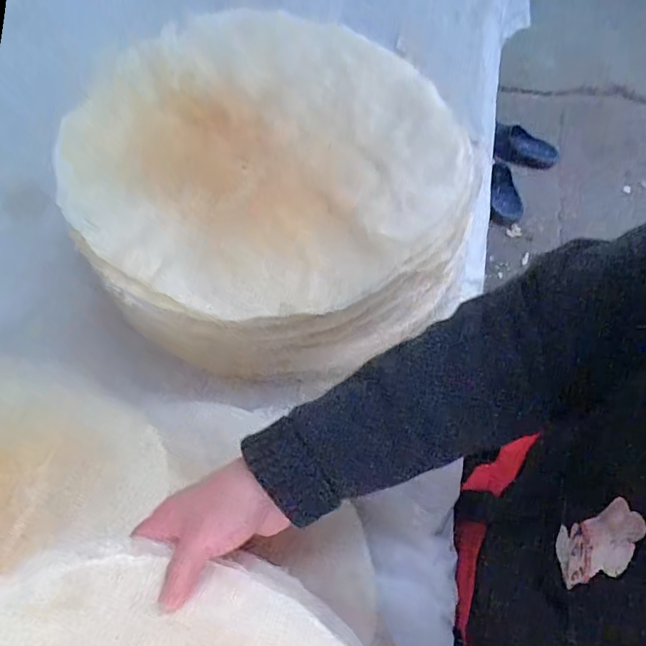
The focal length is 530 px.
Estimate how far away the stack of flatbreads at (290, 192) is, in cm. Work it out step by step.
Endpoints: (55, 192), (472, 192)
Physical span ≈ 40.7 cm
Span in pixels = 472 - 55 = 417 px
Depth = focal length · physical span / span in pixels = 530 · 40.7 / 417 = 51.7 cm
